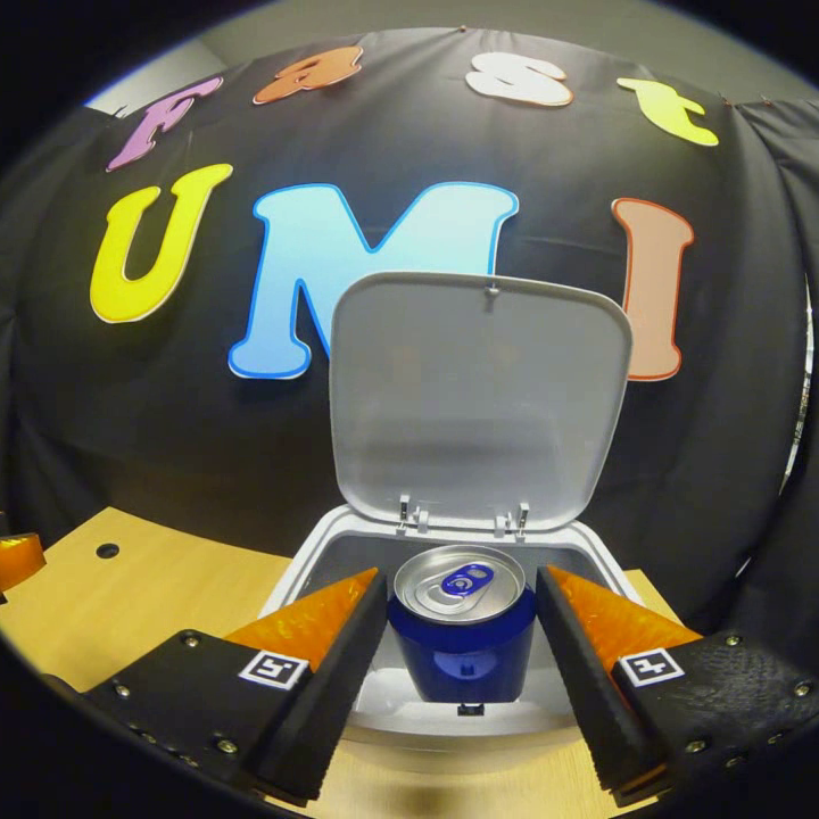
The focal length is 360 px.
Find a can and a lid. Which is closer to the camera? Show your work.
Can: pixel (460, 606), depth ≈ 11.9 cm
Lid: pixel (480, 360), depth ≈ 20.5 cm
Comparison: 11.9 < 20.5
Closer to the camera: can
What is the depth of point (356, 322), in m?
0.195
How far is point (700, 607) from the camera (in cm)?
51.1
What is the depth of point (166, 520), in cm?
44.2
